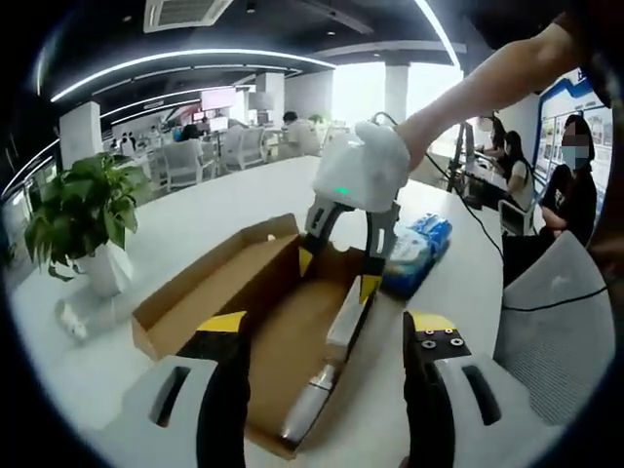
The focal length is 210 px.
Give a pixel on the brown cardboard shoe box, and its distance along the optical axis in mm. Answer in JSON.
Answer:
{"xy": [210, 292], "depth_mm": 261}

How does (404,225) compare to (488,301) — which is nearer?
(488,301)

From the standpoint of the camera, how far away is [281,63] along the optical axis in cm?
437.4

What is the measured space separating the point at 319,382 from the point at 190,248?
1.408 feet

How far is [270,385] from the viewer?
197 mm

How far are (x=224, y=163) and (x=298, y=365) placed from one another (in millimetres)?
2875

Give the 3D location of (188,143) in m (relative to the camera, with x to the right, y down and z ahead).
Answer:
(-1.419, -0.884, 1.760)

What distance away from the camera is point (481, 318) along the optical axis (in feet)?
0.875

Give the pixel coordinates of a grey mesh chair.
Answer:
(556, 312)

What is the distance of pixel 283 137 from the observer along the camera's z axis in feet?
8.610

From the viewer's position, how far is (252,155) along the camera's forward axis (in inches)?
104.20

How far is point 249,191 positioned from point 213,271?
0.475m

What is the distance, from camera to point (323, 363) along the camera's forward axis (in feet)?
0.757

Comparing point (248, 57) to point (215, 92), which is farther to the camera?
point (248, 57)

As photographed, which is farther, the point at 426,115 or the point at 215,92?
the point at 215,92

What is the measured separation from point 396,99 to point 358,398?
16.842ft

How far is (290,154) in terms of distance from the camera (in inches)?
108.75

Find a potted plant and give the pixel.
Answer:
(83, 210)

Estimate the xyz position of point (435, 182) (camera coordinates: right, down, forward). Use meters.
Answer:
(1.452, -0.551, 2.301)

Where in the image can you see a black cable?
(478, 219)

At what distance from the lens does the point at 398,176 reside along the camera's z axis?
15.2 cm
